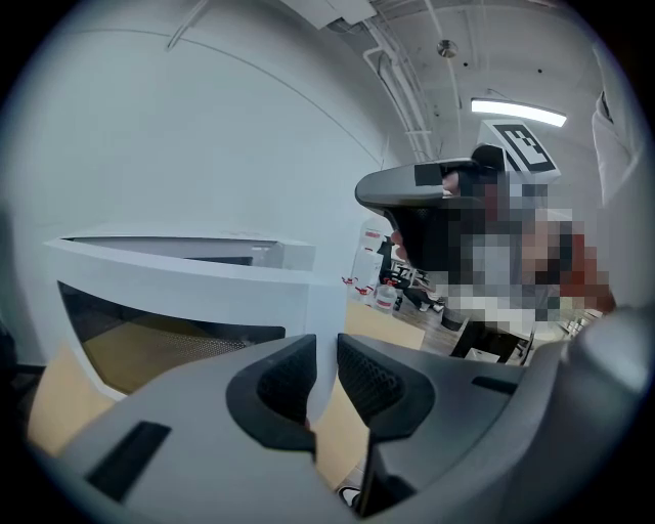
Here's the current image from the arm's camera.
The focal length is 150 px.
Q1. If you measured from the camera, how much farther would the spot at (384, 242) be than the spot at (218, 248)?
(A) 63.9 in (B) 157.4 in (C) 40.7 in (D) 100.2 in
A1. (D) 100.2 in

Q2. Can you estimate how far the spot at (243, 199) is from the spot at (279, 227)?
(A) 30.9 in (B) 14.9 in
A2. (B) 14.9 in

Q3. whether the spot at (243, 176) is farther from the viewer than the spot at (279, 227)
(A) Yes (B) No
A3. (B) No

